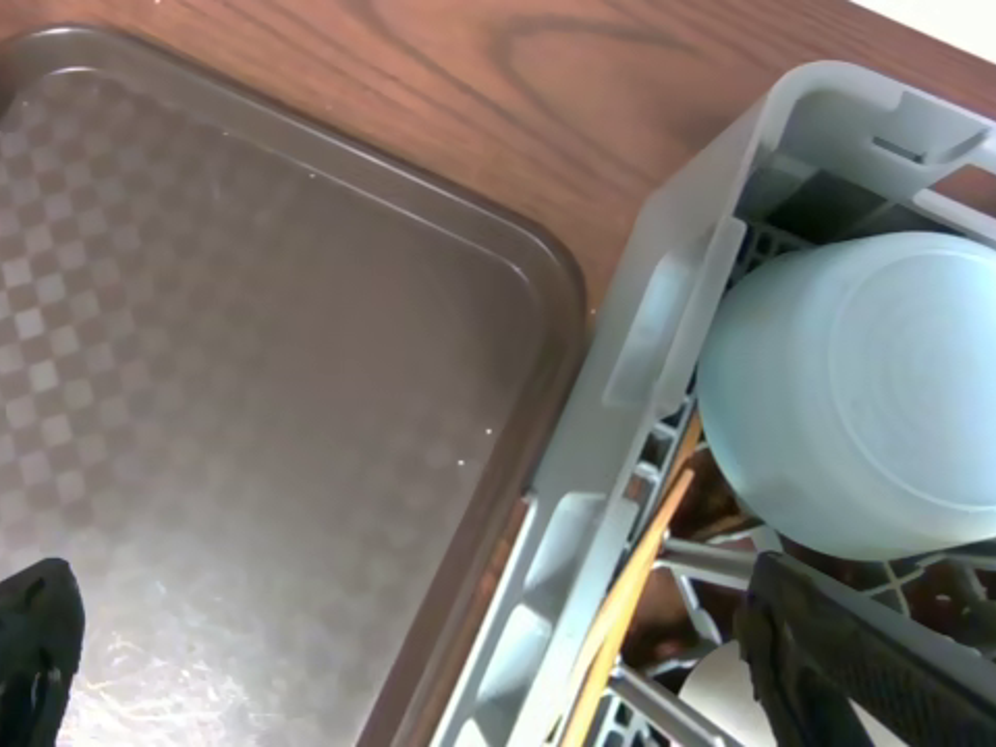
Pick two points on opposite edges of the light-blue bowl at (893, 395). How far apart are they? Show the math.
Actual size ≈ 10.6 cm
Opposite edges: (881, 235), (881, 559)
Size in pixels = 559 − 235 = 324 px
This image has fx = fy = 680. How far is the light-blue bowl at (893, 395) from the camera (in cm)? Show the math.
Depth = focal length × actual size / size in pixels = 680 × 10.6 / 324 = 22.2 cm
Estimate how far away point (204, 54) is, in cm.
32.6
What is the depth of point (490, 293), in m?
0.304
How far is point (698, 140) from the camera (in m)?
0.328
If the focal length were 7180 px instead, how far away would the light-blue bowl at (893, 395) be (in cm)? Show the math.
Depth = focal length × actual size / size in pixels = 7180 × 10.6 / 324 = 234.9 cm
